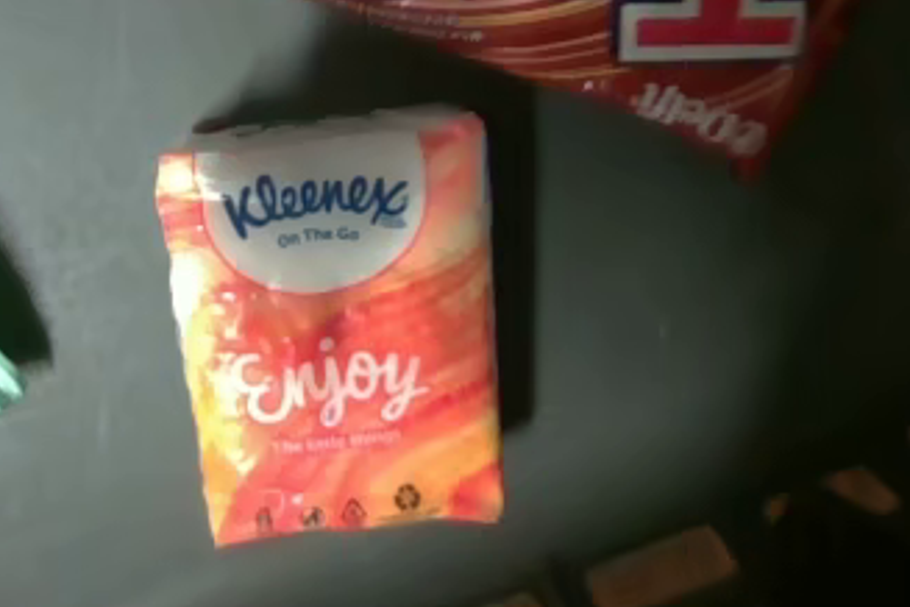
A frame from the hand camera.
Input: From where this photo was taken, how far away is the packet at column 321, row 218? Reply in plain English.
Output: The distance between the lens and the packet at column 321, row 218 is 5.7 inches.
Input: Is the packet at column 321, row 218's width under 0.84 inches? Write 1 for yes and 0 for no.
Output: 0
